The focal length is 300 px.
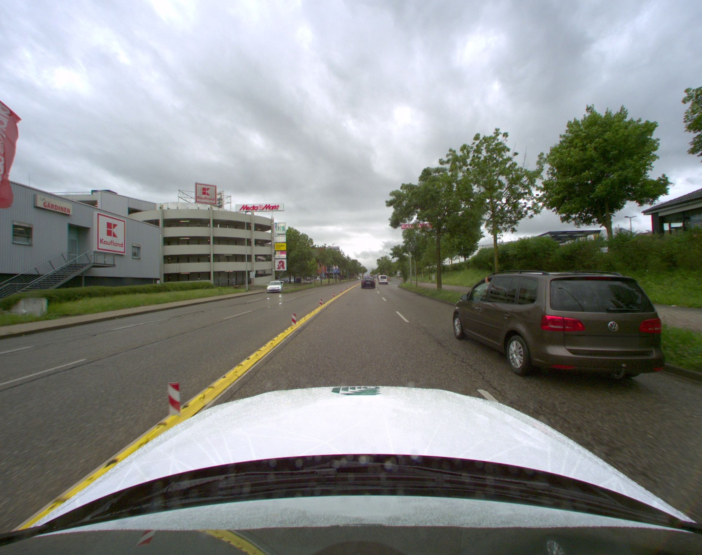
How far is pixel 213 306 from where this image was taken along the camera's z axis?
18.9m

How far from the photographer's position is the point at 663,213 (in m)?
23.6

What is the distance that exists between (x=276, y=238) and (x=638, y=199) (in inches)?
2114

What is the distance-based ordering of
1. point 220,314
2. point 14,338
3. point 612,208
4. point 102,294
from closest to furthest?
point 14,338
point 220,314
point 102,294
point 612,208

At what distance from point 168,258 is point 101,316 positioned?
41110mm

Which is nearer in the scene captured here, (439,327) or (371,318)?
(439,327)

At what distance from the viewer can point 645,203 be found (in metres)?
20.3

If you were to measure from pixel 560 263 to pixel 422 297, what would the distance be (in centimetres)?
1124

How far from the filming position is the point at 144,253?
1474 inches

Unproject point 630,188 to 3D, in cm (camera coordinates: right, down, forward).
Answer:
(1990, -627, 2082)

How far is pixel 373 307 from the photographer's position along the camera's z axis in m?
14.7

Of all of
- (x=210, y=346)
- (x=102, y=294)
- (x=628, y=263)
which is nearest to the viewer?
(x=210, y=346)

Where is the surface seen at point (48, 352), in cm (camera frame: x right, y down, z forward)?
(-740, 181, 728)

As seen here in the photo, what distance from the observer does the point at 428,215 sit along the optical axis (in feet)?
61.1

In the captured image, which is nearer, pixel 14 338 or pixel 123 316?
pixel 14 338

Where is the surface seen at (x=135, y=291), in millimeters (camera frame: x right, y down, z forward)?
(-17571, 1082, 24180)

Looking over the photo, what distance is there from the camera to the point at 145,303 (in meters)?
20.4

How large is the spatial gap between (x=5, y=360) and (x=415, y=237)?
29.7m

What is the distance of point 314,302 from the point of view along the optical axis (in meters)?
18.2

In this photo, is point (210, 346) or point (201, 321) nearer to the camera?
point (210, 346)

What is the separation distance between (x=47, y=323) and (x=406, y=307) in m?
15.7

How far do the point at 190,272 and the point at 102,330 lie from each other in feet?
132

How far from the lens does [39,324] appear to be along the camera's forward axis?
12402mm
